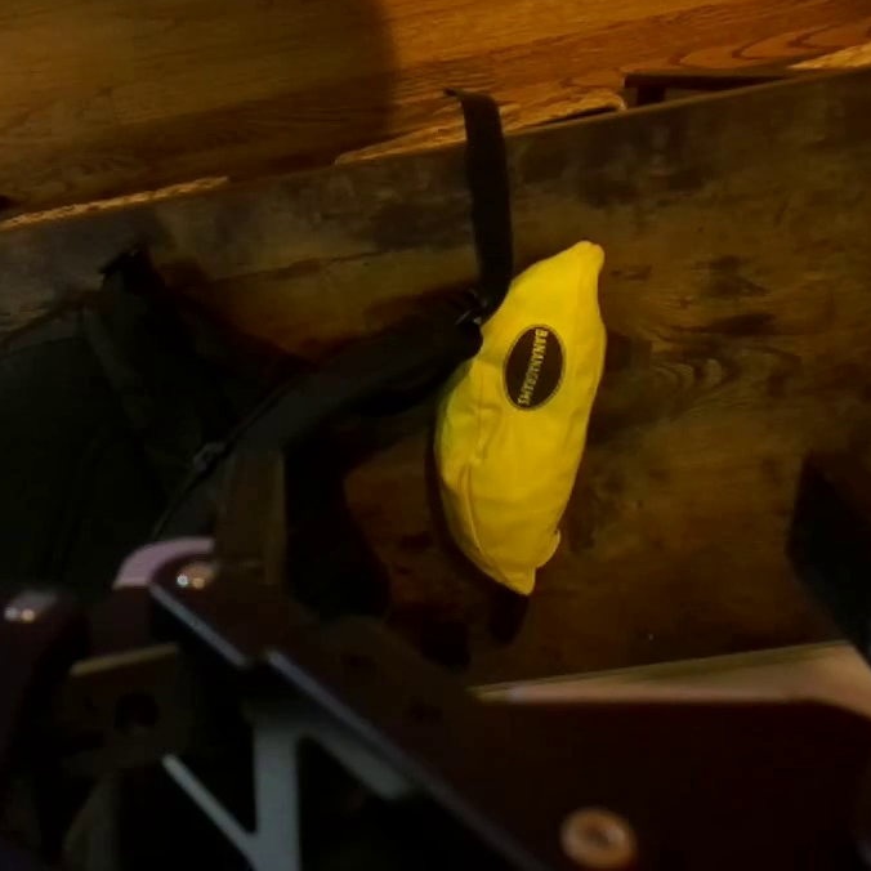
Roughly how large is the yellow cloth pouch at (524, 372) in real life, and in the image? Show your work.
Physical size ≈ 18.2 cm
Edges: (477, 563), (554, 256)
Apparent size = sqrt((554 - 477)^2 + (563 - 256)^2) = 317 px
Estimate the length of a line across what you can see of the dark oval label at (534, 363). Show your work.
Physical size ≈ 4.5 cm
Edges: (534, 326), (534, 407)
Apparent size = 407 - 326 = 81 px
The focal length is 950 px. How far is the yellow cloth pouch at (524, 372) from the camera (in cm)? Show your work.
Depth = focal length * physical size / apparent size = 950 * 18.2 / 317 = 54.5 cm
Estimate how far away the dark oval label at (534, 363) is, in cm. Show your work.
Depth = focal length * physical size / apparent size = 950 * 4.5 / 81 = 52.8 cm
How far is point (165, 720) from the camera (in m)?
0.116
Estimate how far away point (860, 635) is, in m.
0.140
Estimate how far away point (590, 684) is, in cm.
63.2
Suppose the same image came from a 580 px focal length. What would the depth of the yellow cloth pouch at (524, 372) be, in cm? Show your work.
Depth = focal length * physical size / apparent size = 580 * 18.2 / 317 = 33.3 cm
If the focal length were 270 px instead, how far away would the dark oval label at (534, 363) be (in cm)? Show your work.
Depth = focal length * physical size / apparent size = 270 * 4.5 / 81 = 15.0 cm
